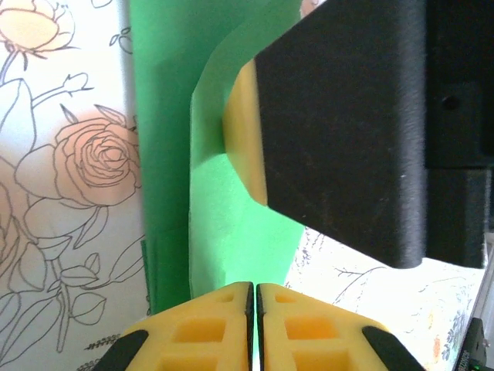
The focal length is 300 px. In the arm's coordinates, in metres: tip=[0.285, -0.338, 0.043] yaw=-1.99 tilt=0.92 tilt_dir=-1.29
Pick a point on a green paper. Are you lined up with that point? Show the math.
Green paper: at (242, 241)
Going straight down, the gripper lands at: (211, 284)
Gap right in the image ~ 0.016 m
Gap up in the image ~ 0.014 m
Image right, in the arm's axes = (cos(yaw), sin(yaw)) = (cos(-1.99), sin(-1.99)) = (-0.407, -0.913)
Image up, in the arm's axes = (-sin(yaw), cos(yaw)) = (0.913, -0.407)
Move = gap right * image right + gap up * image up = 0.016 * (-0.407, -0.913) + 0.014 * (0.913, -0.407) = (0.006, -0.020) m
New position = tip + move = (0.285, -0.338) + (0.006, -0.020) = (0.291, -0.358) m
Length of the move = sqrt(0.006**2 + (-0.020)**2) = 0.021 m
Lined up (within 0.02 m)? 0.021 >= 0.02, so no
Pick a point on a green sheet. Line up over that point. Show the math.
Green sheet: at (177, 34)
Going straight down, the gripper lands at: (211, 284)
Gap right in the image ~ -0.015 m
Gap up in the image ~ 0.088 m
Image right, in the arm's axes = (cos(yaw), sin(yaw)) = (cos(-1.99), sin(-1.99)) = (-0.407, -0.913)
Image up, in the arm's axes = (-sin(yaw), cos(yaw)) = (0.913, -0.407)
Move = gap right * image right + gap up * image up = -0.015 * (-0.407, -0.913) + 0.088 * (0.913, -0.407) = (0.086, -0.022) m
New position = tip + move = (0.285, -0.338) + (0.086, -0.022) = (0.371, -0.360) m
Length of the move = sqrt(0.086**2 + (-0.022)**2) = 0.089 m
Lined up before the move (within 0.02 m)? 0.089 >= 0.02, so no
